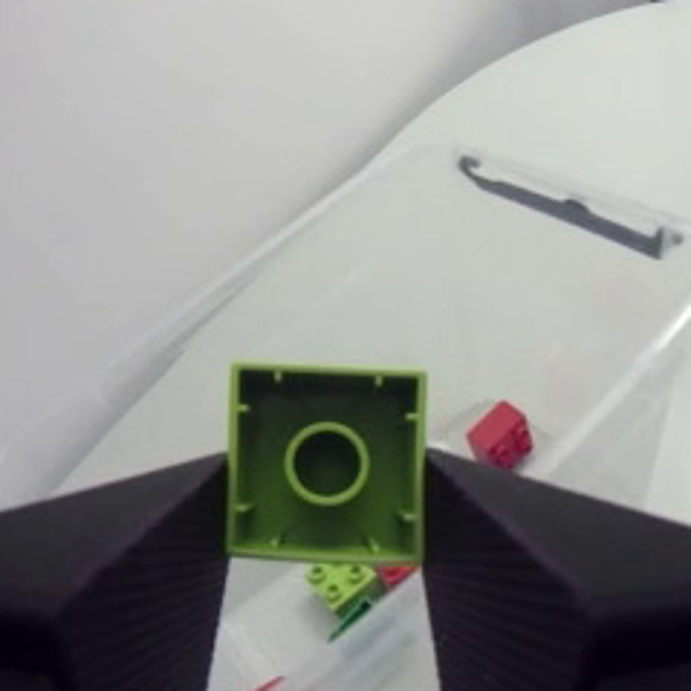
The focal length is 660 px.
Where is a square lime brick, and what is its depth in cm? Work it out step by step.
Location: (328, 458)
Edges: (321, 565), (328, 369)
Apparent size = sqrt((328 - 321)**2 + (565 - 369)**2) = 196 px
Actual size ~ 3.2 cm
Distance from the camera = focal length * actual size / apparent size = 660 * 3.2 / 196 = 10.8 cm
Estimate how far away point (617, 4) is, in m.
1.119
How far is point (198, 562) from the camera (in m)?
0.080
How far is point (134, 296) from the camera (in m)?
0.542
